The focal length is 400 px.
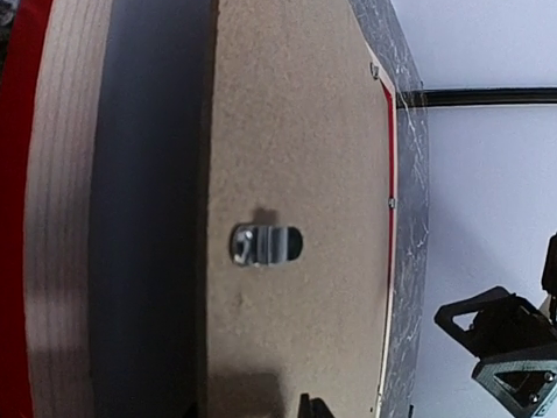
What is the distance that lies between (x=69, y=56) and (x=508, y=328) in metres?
0.376

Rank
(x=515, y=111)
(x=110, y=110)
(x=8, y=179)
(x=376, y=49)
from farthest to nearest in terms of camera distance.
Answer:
(x=515, y=111) → (x=376, y=49) → (x=110, y=110) → (x=8, y=179)

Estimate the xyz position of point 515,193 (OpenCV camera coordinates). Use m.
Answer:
(0.537, -0.033, 0.797)

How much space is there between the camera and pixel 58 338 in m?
0.081

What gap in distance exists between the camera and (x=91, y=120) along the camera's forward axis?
0.091 m

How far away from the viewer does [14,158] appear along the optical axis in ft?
0.235

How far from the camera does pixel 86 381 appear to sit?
89 millimetres

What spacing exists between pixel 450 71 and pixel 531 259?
1.458 feet

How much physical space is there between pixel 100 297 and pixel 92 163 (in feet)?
0.116

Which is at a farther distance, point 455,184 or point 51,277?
point 455,184

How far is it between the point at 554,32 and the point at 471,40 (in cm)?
15.9

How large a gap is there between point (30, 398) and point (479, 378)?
27.3cm

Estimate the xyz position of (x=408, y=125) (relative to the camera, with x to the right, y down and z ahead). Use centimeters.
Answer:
(19.2, -12.2, 55.9)

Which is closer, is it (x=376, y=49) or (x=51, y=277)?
(x=51, y=277)

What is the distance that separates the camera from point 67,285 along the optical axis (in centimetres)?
8.4

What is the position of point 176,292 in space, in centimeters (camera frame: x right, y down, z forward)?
(-3.4, 2.8, 12.8)

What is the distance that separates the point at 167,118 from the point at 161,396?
0.091 metres

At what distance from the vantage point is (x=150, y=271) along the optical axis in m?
0.116

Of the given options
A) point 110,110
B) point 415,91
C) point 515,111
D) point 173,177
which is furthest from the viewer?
point 515,111

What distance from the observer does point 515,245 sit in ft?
2.573

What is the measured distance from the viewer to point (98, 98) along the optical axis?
9.4cm

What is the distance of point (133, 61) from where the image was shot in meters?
0.105
